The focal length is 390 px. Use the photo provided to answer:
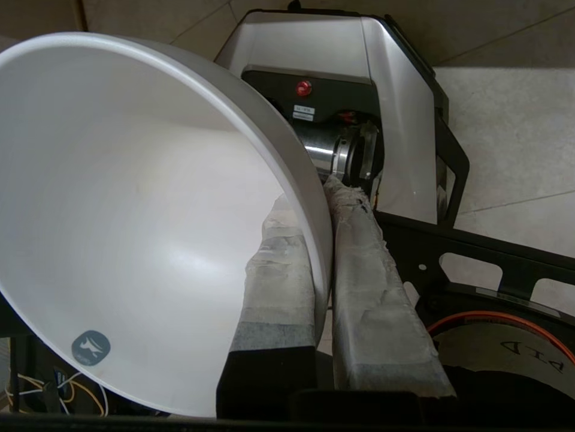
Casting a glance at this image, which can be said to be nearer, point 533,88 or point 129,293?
point 129,293

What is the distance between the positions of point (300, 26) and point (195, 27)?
1.598 ft

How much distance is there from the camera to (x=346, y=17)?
2.045 feet

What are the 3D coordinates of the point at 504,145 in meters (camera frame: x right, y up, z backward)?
(0.456, 0.148, -0.806)

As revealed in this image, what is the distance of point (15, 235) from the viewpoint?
0.125m

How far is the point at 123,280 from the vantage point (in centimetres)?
14.3

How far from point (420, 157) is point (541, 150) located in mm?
308

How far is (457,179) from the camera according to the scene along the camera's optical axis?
679mm

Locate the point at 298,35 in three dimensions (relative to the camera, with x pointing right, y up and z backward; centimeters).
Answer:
(1.9, 31.0, -66.2)

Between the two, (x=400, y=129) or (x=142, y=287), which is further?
(x=400, y=129)

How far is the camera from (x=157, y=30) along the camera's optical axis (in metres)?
1.080

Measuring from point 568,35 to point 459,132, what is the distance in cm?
24.4

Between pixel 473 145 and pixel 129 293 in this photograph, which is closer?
pixel 129 293

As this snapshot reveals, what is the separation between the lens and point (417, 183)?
2.249ft

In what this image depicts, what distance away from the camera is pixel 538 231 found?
33.29 inches

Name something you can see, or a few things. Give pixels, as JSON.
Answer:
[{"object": "dish", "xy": [111, 210]}]

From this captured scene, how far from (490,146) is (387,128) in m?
0.304

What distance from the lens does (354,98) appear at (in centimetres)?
66.6
